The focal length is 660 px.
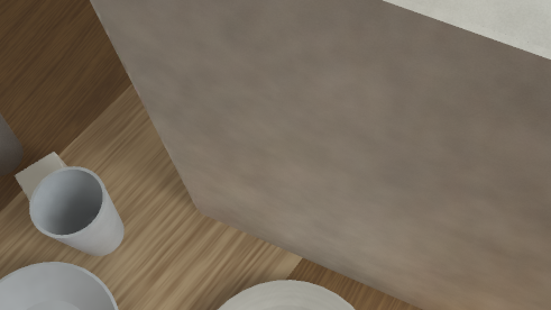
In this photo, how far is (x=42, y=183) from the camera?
0.626 m

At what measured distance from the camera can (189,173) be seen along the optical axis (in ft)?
1.950

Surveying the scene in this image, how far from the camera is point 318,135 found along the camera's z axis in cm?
39.4

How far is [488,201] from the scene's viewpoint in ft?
1.212

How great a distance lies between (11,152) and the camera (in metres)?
0.722

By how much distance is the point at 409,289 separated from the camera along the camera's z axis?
61.3cm

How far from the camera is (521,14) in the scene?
9.67 inches

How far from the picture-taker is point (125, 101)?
772mm

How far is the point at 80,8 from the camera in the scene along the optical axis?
82.8 centimetres
